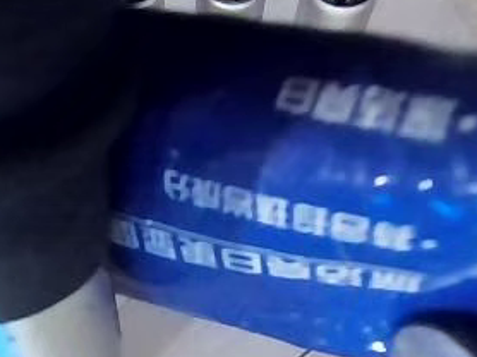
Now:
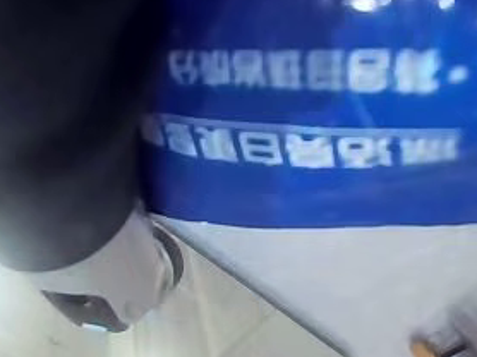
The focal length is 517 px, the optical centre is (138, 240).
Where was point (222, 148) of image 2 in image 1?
moved
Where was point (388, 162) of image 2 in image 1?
moved
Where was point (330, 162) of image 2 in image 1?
moved
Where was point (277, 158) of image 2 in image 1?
moved
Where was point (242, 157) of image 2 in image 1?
moved
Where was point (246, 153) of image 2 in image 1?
moved
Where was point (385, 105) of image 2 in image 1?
moved
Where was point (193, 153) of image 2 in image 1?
moved
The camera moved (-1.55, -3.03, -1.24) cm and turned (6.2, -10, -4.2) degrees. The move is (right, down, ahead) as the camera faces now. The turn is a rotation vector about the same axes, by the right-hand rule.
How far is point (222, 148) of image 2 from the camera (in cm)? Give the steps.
Match in image 1: it moved, so can't triangulate
Depth ≈ 12.3 cm
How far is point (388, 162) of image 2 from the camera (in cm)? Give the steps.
Match in image 1: it moved, so can't triangulate
Depth ≈ 11.6 cm
